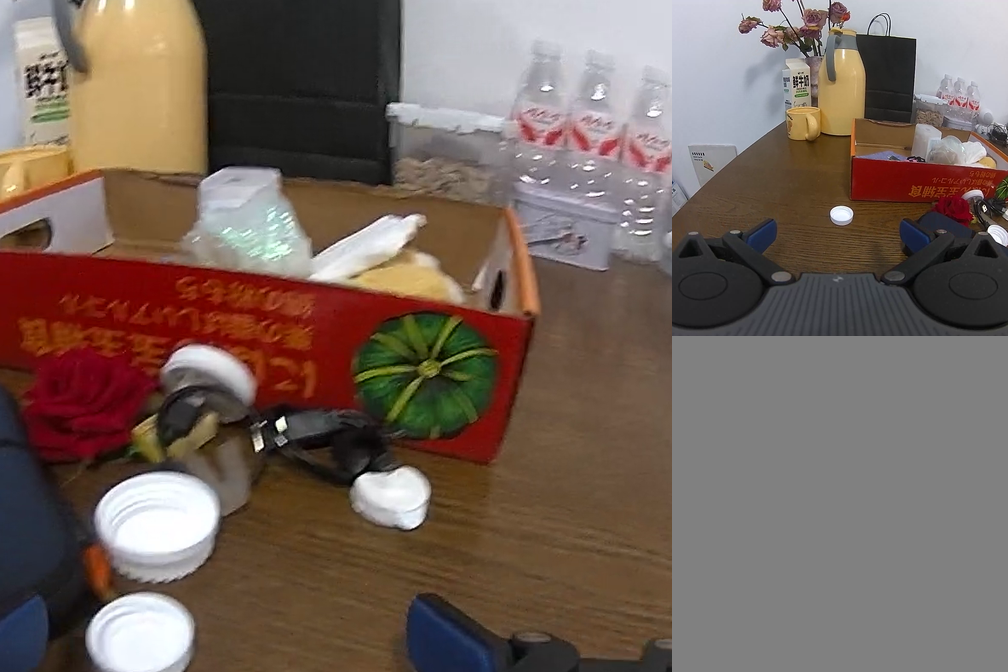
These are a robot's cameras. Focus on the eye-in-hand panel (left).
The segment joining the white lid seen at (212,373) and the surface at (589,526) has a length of seven inches.
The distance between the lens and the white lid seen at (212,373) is ten inches.
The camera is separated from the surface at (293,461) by ten inches.
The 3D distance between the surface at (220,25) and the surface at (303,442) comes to twenty-three inches.
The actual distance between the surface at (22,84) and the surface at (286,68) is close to twelve inches.
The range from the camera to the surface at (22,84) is twenty-five inches.
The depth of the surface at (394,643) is seven inches.
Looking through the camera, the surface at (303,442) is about ten inches away.
